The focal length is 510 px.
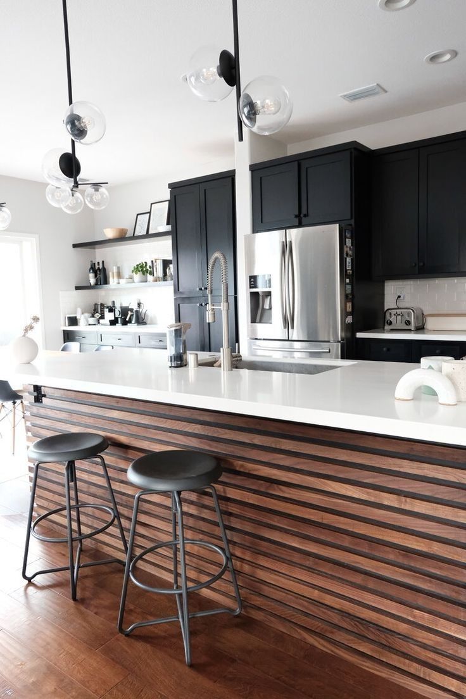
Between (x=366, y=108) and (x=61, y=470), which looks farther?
(x=366, y=108)

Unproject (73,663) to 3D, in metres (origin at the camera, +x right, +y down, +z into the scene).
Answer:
(-0.58, 1.14, 1.84)

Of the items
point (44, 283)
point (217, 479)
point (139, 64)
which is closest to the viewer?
point (217, 479)

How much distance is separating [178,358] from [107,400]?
1.36 feet

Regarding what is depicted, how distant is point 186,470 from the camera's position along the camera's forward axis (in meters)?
1.86

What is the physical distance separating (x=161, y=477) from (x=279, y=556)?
1.84ft

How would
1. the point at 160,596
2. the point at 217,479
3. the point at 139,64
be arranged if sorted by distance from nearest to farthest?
the point at 217,479, the point at 160,596, the point at 139,64

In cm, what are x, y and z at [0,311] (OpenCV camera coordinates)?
(-290, -48, 634)

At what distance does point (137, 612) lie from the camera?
2135 mm

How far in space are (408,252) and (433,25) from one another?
5.76 feet

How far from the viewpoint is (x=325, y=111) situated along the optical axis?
14.0 ft

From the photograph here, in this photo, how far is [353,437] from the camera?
1700 mm

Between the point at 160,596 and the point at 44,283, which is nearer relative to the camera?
the point at 160,596

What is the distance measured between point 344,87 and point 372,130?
3.29 feet

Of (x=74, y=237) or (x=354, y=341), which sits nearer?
(x=354, y=341)

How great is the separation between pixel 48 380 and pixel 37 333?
178 inches

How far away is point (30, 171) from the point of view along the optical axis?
5.83 m

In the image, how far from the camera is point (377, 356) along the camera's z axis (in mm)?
4199

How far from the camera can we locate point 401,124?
4.48 meters

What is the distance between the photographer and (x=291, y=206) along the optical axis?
14.9 ft

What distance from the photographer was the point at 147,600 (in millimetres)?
2227

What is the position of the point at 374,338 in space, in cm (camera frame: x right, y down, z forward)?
(117, -9, 418)

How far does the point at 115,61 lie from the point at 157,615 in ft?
10.5
